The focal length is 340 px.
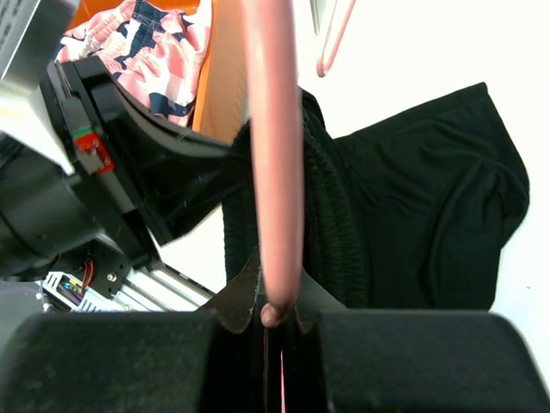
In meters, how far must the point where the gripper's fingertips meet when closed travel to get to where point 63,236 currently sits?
0.104

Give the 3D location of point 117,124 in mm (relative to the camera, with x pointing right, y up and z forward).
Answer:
(-70, 37, 146)

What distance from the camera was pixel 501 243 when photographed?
39.3cm

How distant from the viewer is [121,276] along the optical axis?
519 mm

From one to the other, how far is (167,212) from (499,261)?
393 mm

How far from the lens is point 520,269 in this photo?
0.394m

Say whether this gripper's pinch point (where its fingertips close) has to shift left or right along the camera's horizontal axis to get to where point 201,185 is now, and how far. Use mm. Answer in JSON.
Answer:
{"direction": "left", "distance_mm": 44}

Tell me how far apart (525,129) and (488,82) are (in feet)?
0.257

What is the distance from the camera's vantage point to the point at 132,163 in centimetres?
15.8

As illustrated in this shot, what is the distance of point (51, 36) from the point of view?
4.31 inches

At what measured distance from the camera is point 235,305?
8.3cm

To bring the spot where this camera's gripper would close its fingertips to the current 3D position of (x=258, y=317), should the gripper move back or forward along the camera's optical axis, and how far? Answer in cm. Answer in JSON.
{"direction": "back", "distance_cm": 6.1}

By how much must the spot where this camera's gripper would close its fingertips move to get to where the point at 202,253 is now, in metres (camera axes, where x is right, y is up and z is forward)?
(-0.111, -0.044, 0.349)

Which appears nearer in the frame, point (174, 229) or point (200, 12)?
point (174, 229)

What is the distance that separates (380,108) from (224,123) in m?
0.218

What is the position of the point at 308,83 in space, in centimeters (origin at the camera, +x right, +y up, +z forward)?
(4.3, 18.6, 49.1)

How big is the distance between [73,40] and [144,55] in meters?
0.165

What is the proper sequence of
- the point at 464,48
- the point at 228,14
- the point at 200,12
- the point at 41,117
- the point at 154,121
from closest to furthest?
the point at 41,117 → the point at 154,121 → the point at 200,12 → the point at 228,14 → the point at 464,48

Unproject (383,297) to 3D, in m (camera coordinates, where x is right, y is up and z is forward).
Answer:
(0.132, -0.109, 0.420)

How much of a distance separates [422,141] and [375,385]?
46.5 centimetres

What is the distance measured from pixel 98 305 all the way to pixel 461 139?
58.3 centimetres

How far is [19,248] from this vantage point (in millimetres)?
154

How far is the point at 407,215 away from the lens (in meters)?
0.433

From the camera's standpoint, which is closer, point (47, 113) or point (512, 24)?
point (47, 113)

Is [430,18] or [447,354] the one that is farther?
[430,18]

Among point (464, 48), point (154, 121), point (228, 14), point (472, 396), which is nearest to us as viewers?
point (472, 396)

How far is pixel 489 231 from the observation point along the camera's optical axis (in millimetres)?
397
